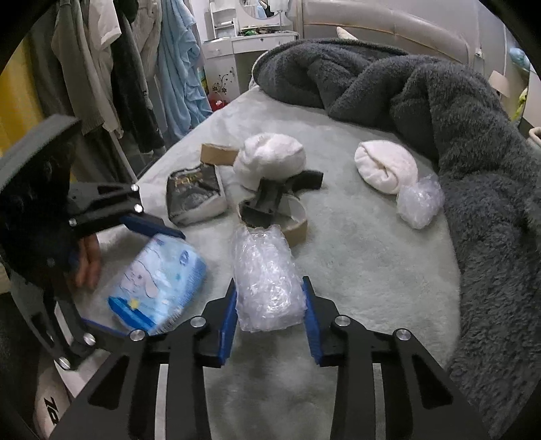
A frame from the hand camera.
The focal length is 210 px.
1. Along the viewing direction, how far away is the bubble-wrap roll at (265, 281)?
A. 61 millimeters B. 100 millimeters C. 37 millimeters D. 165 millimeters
B.
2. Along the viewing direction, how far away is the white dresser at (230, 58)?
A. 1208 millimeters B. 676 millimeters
A.
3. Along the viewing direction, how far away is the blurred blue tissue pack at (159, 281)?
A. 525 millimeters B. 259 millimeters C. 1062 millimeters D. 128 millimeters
D.
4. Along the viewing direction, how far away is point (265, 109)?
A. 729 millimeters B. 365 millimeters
B.
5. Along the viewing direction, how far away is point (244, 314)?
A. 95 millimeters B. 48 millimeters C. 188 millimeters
A.
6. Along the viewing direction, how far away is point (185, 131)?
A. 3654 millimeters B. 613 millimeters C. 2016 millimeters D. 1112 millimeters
D.
